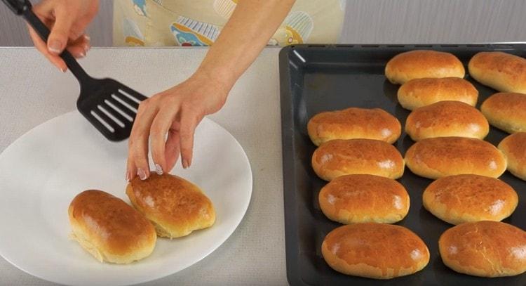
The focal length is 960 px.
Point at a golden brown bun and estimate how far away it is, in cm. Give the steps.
Pixel: (374, 251)
Opposite edges: (321, 247), (428, 254)
Size in the image = √((428 − 321)² + (254 − 247)²) = 107 px
Actual size ≈ 11.3 cm
Distance from the camera = focal length × actual size ÷ size in the image = 960 × 11.3 ÷ 107 = 101.4 cm
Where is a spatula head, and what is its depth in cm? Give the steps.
Pixel: (109, 107)
Opposite edges: (83, 83), (131, 126)
Size in the image = √((131 − 83)² + (126 − 83)²) = 64 px
Actual size ≈ 8.1 cm
Distance from the camera = focal length × actual size ÷ size in the image = 960 × 8.1 ÷ 64 = 121.5 cm
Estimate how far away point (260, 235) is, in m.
1.094
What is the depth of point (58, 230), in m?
1.069
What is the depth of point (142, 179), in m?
1.086
